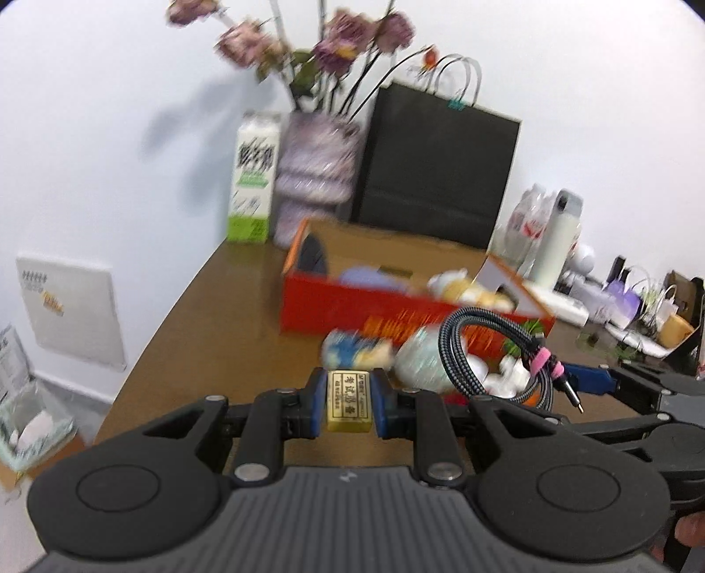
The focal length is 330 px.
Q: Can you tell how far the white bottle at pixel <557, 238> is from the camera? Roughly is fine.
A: 56 cm
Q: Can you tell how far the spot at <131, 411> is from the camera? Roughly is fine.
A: 21 cm
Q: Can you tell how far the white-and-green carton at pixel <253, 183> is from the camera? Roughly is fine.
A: 52 cm
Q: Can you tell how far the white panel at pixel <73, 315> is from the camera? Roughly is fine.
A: 70 cm
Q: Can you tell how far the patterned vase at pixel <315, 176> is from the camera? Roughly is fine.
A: 50 cm
